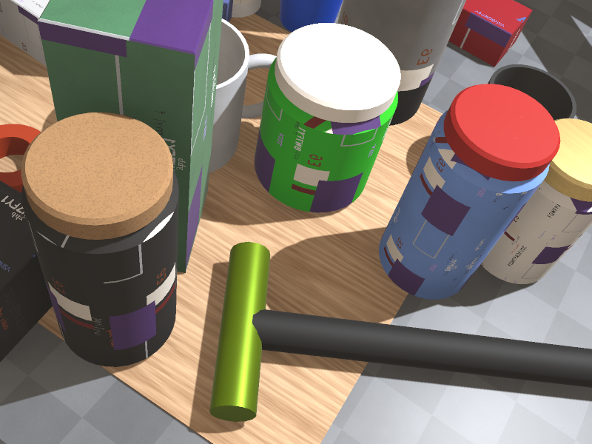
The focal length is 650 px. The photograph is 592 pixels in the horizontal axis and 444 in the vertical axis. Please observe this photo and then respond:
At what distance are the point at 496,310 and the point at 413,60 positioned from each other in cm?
19.4

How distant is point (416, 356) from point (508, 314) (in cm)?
9.5

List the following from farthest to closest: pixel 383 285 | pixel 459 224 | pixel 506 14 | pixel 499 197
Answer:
1. pixel 506 14
2. pixel 383 285
3. pixel 459 224
4. pixel 499 197

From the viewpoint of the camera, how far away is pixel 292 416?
0.391 metres

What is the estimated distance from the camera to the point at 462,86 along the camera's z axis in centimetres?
59.4

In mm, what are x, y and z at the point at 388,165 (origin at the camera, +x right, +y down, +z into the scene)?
(74, -45, 521)

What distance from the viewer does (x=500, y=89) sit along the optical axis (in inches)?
14.49

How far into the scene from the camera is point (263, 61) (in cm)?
45.8

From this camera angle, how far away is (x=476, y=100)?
1.180 feet

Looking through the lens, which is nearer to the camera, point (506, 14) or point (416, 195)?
point (416, 195)

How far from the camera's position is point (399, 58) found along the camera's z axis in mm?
486

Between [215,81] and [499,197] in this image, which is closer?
[499,197]

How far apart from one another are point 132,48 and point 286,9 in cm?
32.7

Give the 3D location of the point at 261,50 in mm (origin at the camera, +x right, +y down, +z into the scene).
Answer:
(-30, -152, 576)

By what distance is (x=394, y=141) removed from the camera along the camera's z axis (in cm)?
53.7

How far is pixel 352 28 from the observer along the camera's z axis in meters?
0.438

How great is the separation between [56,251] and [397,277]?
9.29 inches
